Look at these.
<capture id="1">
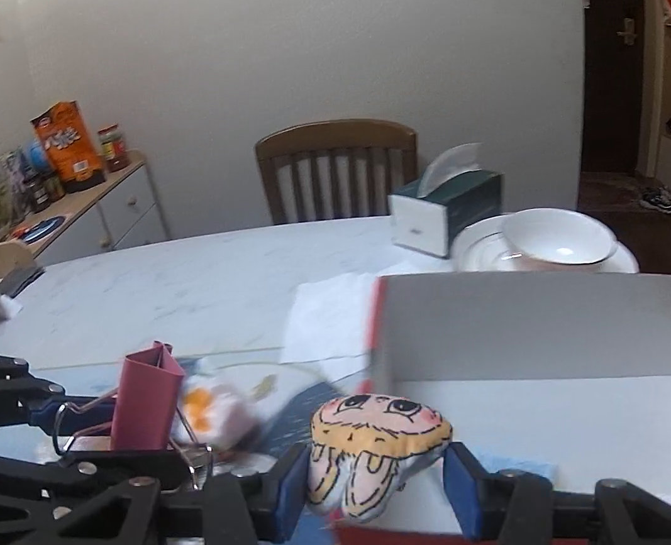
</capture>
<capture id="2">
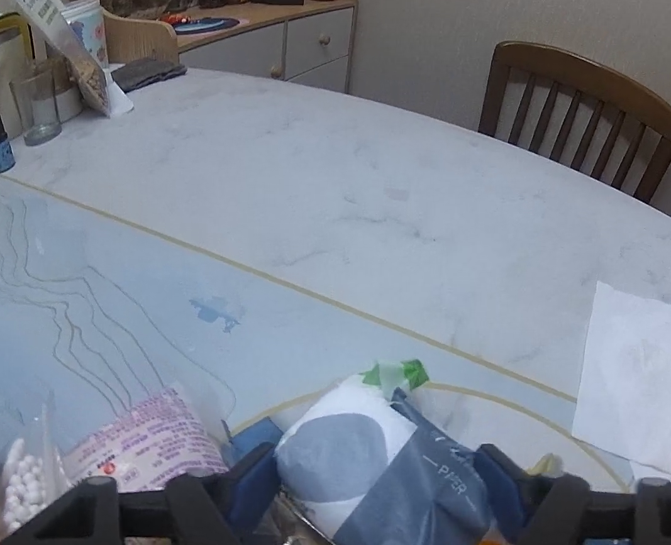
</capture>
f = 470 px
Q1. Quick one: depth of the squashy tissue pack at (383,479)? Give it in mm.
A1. 124 mm.

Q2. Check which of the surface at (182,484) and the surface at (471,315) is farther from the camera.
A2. The surface at (471,315).

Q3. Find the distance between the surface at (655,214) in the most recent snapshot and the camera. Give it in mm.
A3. 399 mm.

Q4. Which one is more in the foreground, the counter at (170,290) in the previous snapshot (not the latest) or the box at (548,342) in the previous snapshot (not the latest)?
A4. The box.

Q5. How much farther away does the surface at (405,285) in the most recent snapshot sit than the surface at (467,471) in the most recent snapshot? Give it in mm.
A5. 167 mm.

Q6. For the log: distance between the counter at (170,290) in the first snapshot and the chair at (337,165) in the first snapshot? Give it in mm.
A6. 799 mm.

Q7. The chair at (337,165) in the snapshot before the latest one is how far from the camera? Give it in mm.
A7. 1310 mm.

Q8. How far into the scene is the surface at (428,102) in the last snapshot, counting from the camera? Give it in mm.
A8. 1109 mm.

